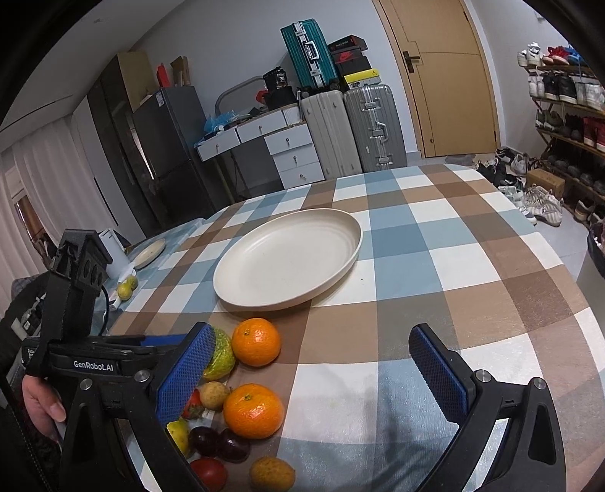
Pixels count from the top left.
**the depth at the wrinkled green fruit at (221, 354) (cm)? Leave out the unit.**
17.0

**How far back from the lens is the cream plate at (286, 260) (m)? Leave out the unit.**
0.312

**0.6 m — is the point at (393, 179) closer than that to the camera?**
yep

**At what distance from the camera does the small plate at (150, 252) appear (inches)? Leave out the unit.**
33.8

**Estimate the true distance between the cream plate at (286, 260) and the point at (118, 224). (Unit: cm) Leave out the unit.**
345.3

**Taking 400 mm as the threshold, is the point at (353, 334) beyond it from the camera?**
nope

